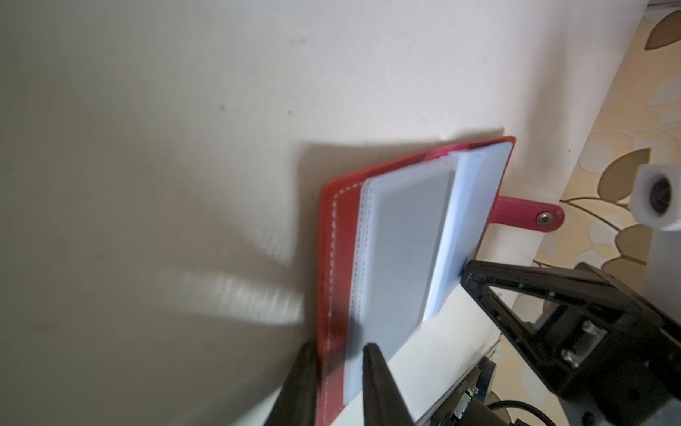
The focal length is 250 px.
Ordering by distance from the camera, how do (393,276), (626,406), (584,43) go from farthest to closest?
(584,43)
(626,406)
(393,276)

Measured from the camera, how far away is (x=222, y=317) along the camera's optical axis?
67 millimetres

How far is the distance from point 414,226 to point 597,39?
348 millimetres

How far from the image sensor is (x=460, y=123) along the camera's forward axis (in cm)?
11.0

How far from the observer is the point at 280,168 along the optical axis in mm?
62

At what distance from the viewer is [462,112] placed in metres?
0.108

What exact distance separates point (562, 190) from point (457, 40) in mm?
564

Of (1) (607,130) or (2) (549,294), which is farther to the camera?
(1) (607,130)

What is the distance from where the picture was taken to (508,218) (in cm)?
19.9

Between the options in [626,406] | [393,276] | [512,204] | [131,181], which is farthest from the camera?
[512,204]

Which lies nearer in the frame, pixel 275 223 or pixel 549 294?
pixel 275 223

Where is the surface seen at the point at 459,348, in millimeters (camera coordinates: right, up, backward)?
(143, -154, -299)

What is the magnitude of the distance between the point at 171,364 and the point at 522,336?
20.2cm

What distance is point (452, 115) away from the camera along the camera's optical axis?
0.338 feet

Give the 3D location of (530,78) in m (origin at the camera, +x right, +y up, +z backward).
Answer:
(0.119, 0.078, -0.156)

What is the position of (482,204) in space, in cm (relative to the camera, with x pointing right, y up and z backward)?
(9.3, 0.5, -16.3)

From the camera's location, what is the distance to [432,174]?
0.313 feet

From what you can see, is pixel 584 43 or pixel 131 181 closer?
pixel 131 181

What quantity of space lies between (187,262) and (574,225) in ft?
2.444

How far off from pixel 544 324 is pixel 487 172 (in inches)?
4.51

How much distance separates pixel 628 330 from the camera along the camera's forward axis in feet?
0.458

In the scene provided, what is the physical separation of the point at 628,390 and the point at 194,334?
0.716 feet

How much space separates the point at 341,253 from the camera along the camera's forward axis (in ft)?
0.251
